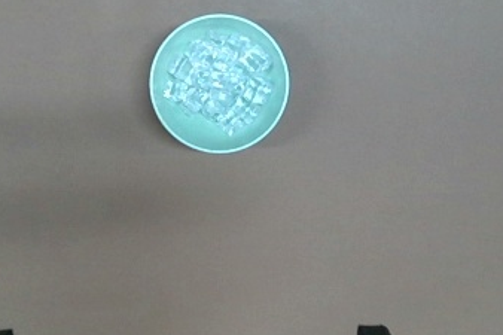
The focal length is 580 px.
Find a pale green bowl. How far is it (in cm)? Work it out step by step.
Position in the image: (189, 128)
Edge pixels: (149, 83), (289, 83)
Apparent size = 289 - 149 = 140 px
Real size ≈ 13.6 cm
Distance = focal length * real size / apparent size = 580 * 13.6 / 140 = 56.3 cm
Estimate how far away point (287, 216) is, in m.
0.633
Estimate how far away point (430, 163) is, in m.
0.625
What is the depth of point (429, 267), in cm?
64.6
